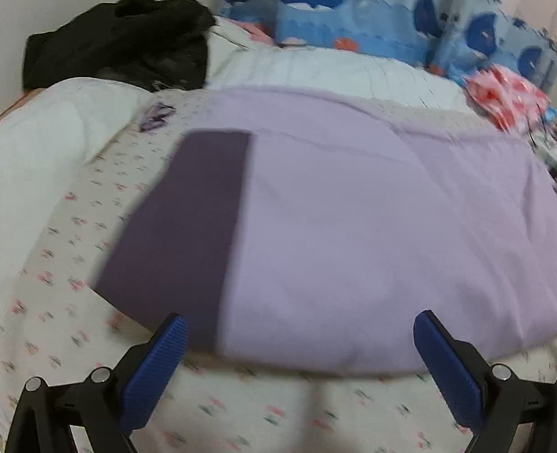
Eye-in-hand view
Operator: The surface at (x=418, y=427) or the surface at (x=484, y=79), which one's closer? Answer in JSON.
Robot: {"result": "surface at (x=418, y=427)"}
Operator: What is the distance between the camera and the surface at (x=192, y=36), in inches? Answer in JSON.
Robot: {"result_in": 22.9}
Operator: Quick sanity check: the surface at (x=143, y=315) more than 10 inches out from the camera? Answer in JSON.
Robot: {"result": false}
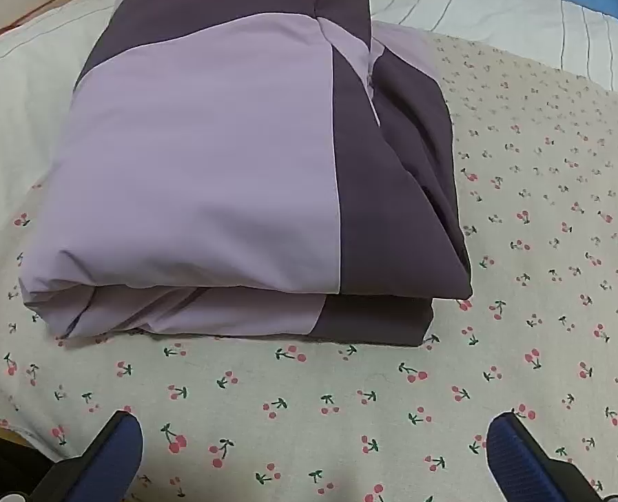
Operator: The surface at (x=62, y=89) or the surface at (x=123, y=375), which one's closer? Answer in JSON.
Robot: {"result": "surface at (x=123, y=375)"}
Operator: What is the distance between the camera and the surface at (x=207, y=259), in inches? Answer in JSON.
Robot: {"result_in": 7.9}
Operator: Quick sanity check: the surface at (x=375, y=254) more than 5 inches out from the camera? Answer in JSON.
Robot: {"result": true}
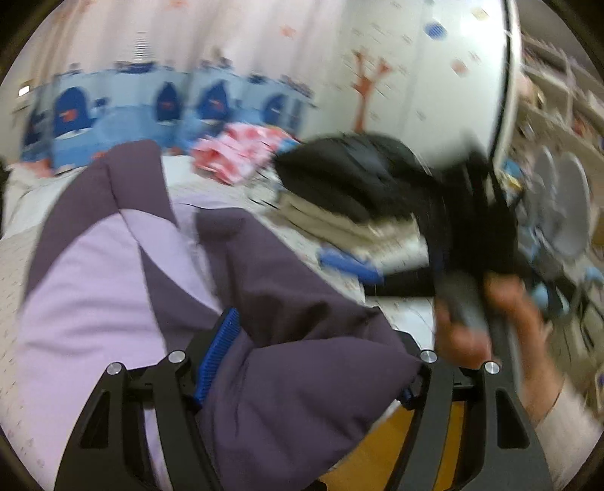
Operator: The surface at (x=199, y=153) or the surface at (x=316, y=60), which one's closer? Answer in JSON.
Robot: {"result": "surface at (x=199, y=153)"}
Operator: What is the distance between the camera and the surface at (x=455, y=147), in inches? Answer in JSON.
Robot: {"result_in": 38.0}
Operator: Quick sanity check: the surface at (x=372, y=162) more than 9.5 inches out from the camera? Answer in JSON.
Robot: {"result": true}
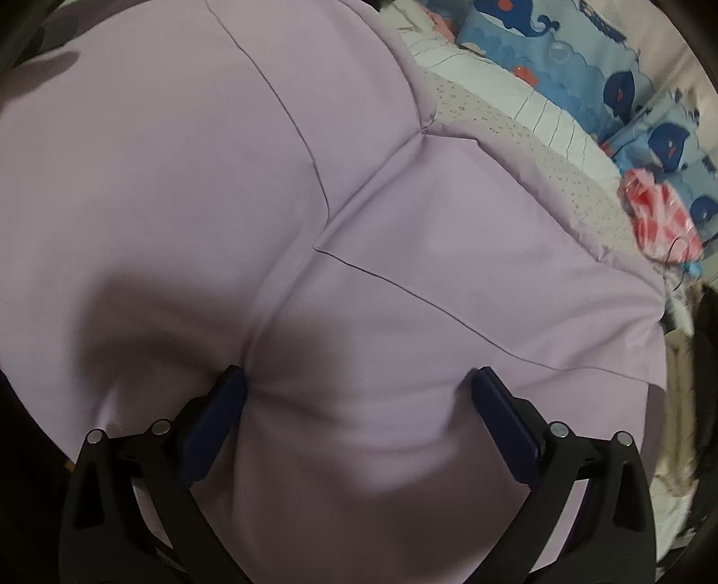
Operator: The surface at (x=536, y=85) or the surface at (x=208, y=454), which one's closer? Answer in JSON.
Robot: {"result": "surface at (x=208, y=454)"}
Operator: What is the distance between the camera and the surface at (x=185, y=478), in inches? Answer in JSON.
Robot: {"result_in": 2.1}
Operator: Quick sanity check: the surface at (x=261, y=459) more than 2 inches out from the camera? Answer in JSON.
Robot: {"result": true}
